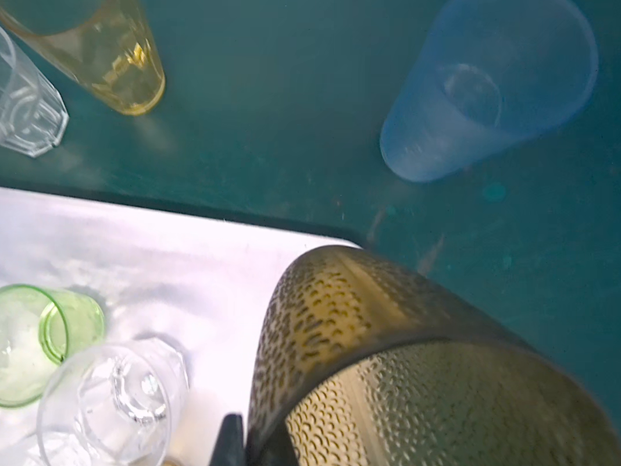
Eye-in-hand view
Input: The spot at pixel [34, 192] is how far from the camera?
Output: It's about 31.9cm away.
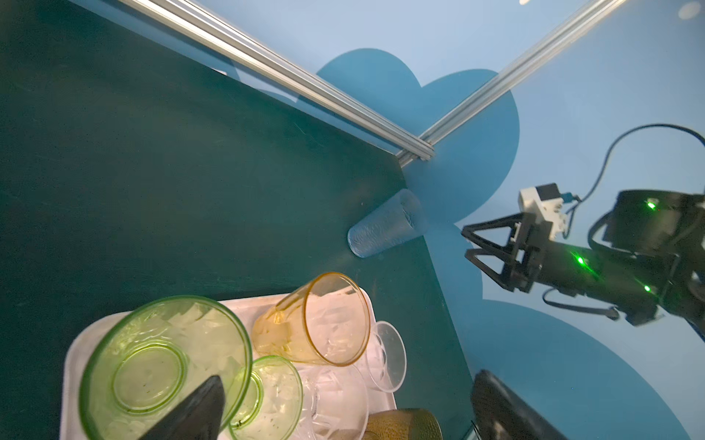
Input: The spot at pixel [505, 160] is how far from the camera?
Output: It's about 60.1cm away.
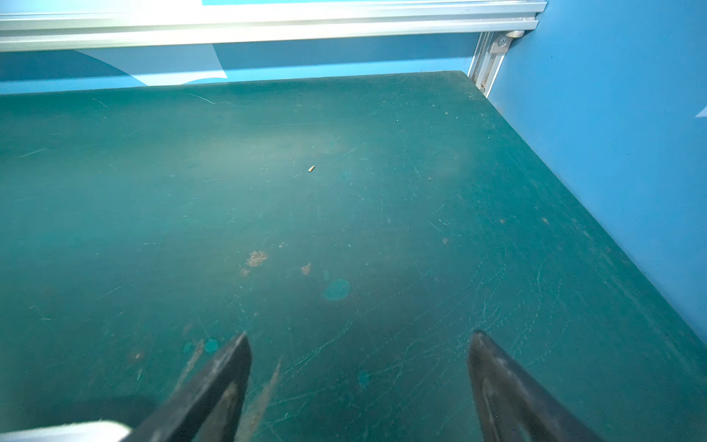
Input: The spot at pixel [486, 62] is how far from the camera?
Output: It's about 37.1cm away.
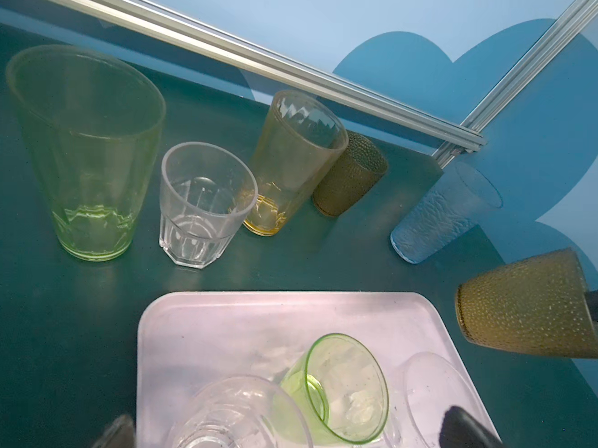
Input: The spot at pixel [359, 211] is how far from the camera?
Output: It's about 48.9cm away.
